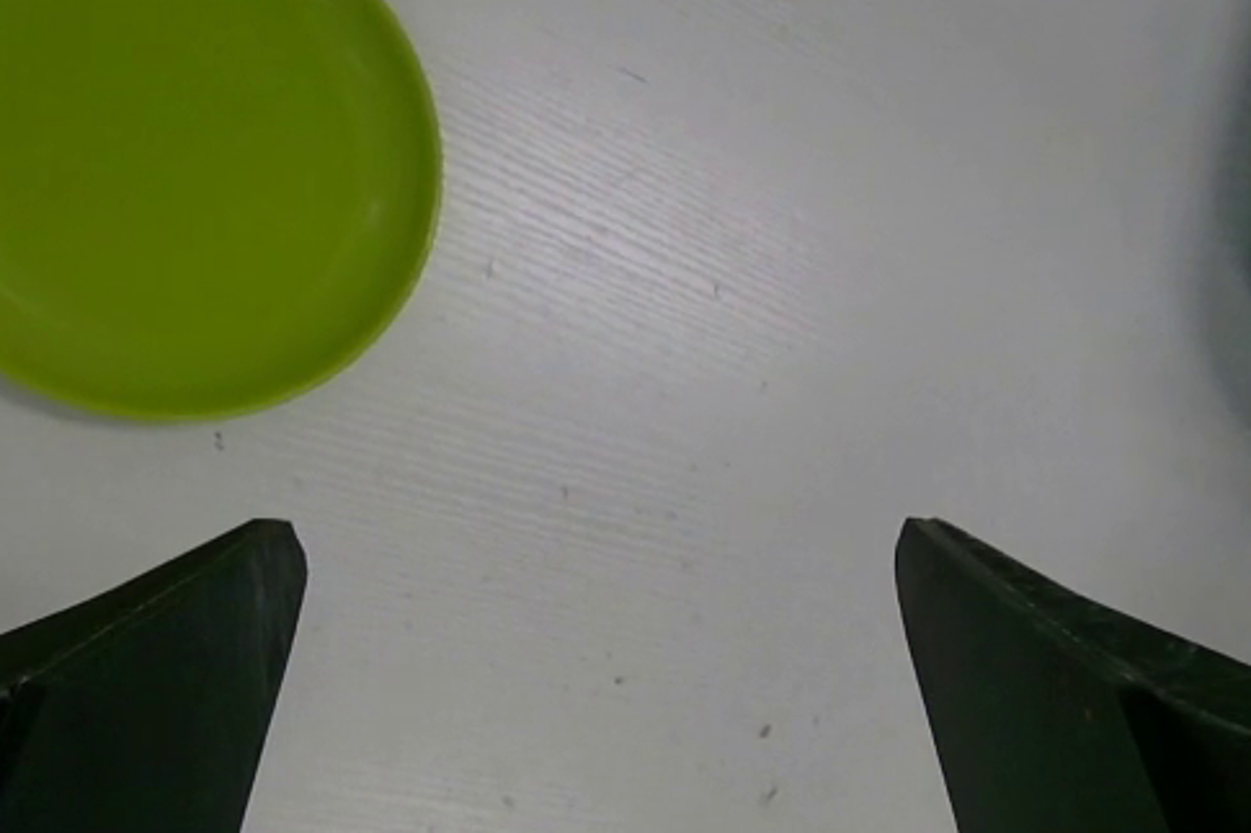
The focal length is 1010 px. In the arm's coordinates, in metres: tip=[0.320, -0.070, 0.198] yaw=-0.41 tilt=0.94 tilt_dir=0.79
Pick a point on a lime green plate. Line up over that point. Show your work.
Lime green plate: at (137, 132)
Going straight down, the gripper lands at: (352, 465)
Error right in the image ≈ -0.059 m
Error up in the image ≈ 0.095 m
Image right, in the arm's axes = (cos(yaw), sin(yaw)) = (cos(-0.41), sin(-0.41)) = (0.917, -0.399)
Image up, in the arm's axes = (-sin(yaw), cos(yaw)) = (0.399, 0.917)
Move = error right × image right + error up × image up = -0.059 × (0.917, -0.399) + 0.095 × (0.399, 0.917) = (-0.016, 0.111) m
Target = tip + move = (0.320, -0.070) + (-0.016, 0.111) = (0.304, 0.041) m
Length of the move = √((-0.016)² + 0.111²) = 0.112 m
Lined up to begin with (within 0.02 m)? 0.112 ≥ 0.02, so no
